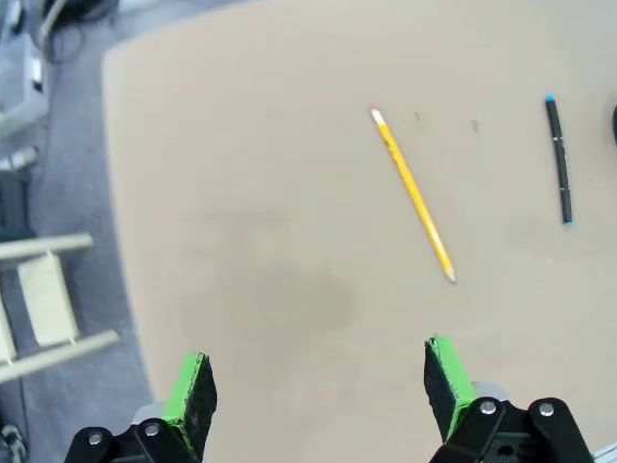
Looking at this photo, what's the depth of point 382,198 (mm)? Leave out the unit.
362
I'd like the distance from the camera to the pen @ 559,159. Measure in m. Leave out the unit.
0.338
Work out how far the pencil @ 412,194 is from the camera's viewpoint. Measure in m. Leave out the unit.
0.356
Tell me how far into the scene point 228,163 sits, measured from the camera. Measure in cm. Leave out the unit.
37.4
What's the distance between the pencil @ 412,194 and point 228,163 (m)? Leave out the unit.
0.177
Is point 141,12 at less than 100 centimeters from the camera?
no
